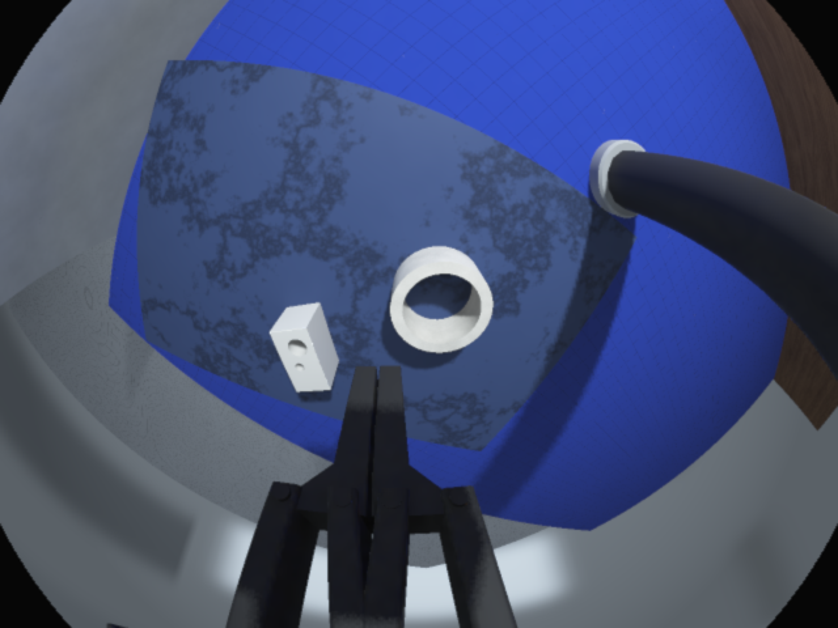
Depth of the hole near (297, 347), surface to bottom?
approx. 0.9 inches
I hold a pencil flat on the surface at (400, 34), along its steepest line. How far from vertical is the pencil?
approx. 90°
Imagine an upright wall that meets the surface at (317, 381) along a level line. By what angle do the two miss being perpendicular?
approx. 1°
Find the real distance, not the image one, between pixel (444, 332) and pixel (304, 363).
approx. 6.1 inches
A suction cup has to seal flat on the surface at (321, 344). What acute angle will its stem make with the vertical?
approx. 90°
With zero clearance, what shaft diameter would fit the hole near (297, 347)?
approx. 0.9 inches
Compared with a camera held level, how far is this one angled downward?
approx. 61°
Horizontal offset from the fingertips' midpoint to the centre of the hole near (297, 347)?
approx. 5.7 inches
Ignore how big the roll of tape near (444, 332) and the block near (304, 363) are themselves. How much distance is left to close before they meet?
approx. 3.3 inches
